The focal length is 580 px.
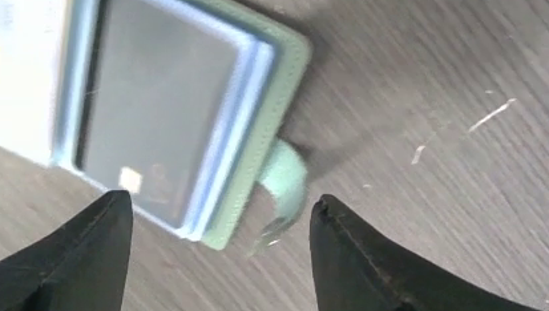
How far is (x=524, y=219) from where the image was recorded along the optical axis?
196 millimetres

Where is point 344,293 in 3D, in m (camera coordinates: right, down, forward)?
(0.012, 0.024, 0.105)

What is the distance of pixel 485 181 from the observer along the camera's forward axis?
0.636 feet

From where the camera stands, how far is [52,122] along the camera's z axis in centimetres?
22.3

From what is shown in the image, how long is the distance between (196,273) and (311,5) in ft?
0.441

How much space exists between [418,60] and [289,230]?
86 millimetres

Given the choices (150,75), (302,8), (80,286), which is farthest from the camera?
(150,75)

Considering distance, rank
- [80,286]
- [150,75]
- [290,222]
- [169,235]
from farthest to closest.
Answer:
1. [169,235]
2. [290,222]
3. [150,75]
4. [80,286]

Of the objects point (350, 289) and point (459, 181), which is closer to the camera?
point (350, 289)

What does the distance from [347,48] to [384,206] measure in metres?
0.060

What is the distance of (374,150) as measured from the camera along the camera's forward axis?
0.200 metres

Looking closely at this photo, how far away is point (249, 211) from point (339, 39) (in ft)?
0.268

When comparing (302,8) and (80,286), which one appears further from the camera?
(302,8)

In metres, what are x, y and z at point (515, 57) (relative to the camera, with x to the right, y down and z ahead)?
(0.069, -0.028, 0.171)

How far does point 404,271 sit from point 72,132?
0.551 feet

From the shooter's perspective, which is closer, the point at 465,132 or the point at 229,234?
the point at 465,132

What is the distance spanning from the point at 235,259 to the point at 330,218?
131 mm

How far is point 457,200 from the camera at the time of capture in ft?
0.657

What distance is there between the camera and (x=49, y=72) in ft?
0.693

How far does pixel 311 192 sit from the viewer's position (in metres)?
0.216

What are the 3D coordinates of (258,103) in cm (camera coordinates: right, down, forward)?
(-0.6, -1.8, 19.2)

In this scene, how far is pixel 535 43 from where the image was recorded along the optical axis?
16.7cm

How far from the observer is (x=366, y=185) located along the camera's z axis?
20.8 centimetres
